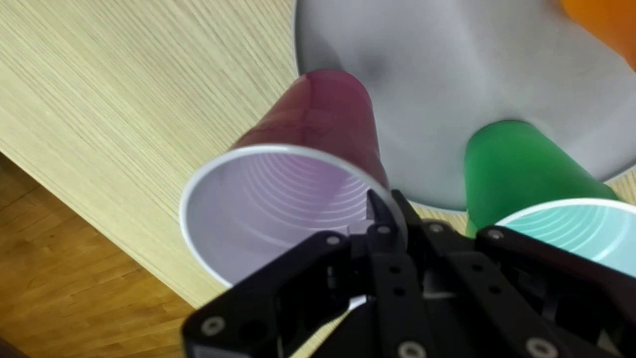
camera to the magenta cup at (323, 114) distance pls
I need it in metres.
In camera coordinates, the magenta cup at (323, 114) has a depth of 0.159 metres.

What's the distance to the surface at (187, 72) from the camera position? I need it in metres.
From the viewpoint of this photo, the surface at (187, 72) is 0.284 metres away.

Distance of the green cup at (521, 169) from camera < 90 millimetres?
No.

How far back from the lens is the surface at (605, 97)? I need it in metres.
The distance between the lens and the surface at (605, 97) is 0.240 metres.

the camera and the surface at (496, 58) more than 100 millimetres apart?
Yes.

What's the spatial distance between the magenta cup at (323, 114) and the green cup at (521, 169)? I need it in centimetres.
In the real scene, the magenta cup at (323, 114) and the green cup at (521, 169) are separated by 11.7 centimetres, point to point.

